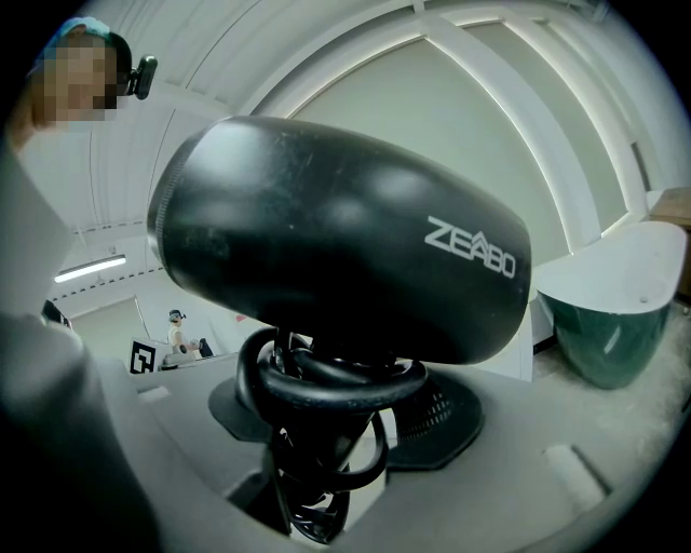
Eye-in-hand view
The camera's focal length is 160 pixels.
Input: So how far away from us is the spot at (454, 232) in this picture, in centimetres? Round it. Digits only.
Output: 5
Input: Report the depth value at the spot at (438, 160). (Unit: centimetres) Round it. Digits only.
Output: 80
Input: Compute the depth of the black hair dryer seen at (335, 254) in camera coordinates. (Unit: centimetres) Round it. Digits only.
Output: 5
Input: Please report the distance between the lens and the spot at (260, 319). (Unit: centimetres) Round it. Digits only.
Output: 6
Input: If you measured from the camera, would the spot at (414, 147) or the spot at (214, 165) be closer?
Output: spot at (214, 165)
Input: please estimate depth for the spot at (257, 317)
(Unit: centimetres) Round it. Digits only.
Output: 6
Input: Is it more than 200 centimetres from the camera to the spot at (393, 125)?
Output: Nope.
